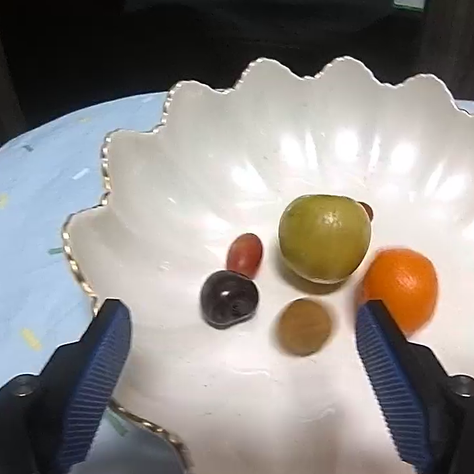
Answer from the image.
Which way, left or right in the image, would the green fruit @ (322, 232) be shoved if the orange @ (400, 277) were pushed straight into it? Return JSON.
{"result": "left"}
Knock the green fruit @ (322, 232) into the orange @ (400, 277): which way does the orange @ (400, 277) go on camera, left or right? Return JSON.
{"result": "right"}
